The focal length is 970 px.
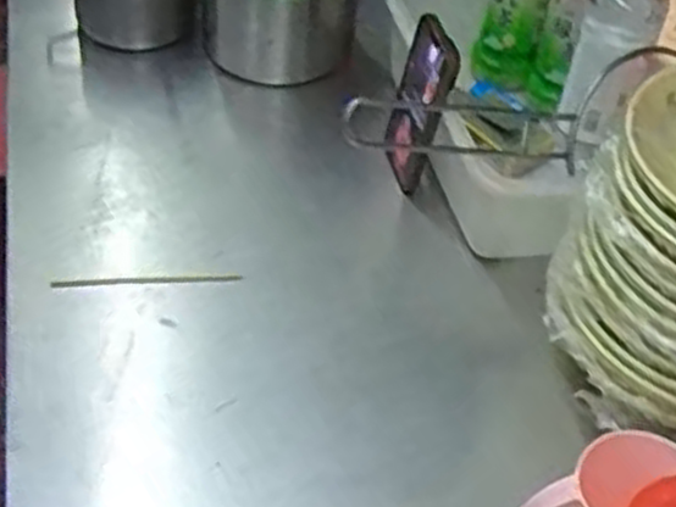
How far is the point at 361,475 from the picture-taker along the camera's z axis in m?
0.656

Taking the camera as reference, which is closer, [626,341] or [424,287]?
[626,341]

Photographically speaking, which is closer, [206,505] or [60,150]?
[206,505]

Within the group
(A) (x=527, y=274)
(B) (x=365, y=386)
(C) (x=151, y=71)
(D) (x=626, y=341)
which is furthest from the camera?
(C) (x=151, y=71)

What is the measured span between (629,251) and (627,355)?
72 mm

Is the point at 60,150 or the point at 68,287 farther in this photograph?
the point at 60,150

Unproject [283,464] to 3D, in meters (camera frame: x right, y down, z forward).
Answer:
(-0.037, 0.142, 0.657)

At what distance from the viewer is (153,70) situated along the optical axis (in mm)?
919

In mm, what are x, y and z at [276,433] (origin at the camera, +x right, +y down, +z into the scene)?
(-43, 123, 669)

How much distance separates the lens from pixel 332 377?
700 millimetres

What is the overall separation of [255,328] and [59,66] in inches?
15.05

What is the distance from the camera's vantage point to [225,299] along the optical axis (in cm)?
75.7

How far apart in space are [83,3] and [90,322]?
1.130 ft

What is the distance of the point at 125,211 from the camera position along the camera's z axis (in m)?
0.804

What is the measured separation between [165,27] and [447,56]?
30.4cm

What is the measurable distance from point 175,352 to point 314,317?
4.37 inches

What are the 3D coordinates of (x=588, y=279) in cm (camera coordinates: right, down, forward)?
(16.1, 1.7, 63.6)

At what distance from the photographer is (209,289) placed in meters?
0.765

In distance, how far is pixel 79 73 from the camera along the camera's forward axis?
0.923 metres

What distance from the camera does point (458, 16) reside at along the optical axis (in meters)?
0.960

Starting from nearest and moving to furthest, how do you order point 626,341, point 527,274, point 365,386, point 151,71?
point 626,341
point 365,386
point 527,274
point 151,71

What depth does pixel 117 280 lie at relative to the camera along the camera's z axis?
2.486ft

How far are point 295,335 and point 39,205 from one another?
0.258m
